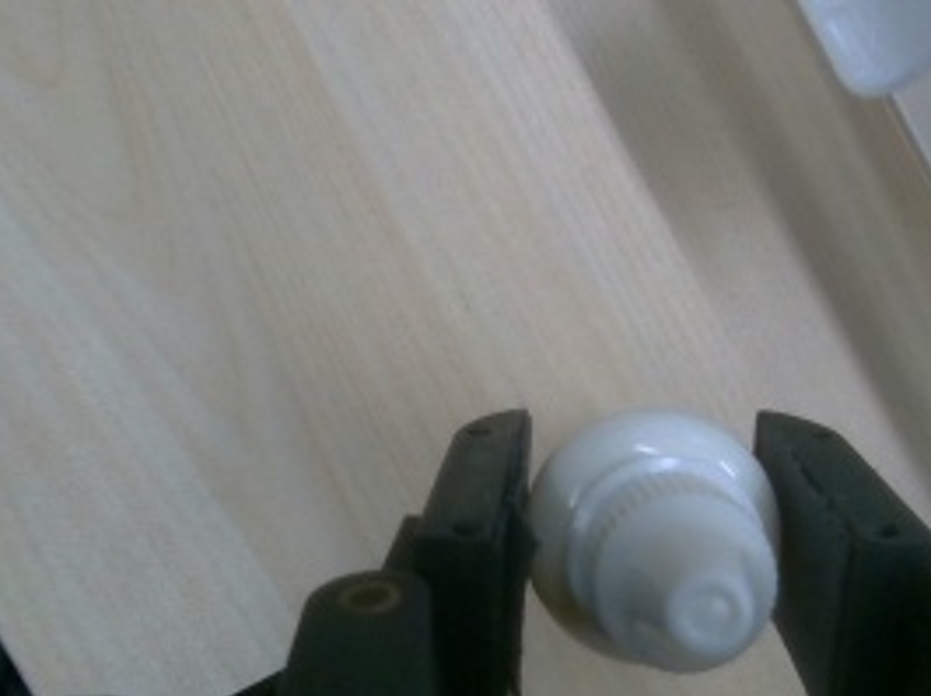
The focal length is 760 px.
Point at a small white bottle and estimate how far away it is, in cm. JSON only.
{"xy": [649, 498], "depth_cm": 7.9}
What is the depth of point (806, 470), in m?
0.087
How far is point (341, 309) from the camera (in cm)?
15.5
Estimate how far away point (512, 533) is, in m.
0.082
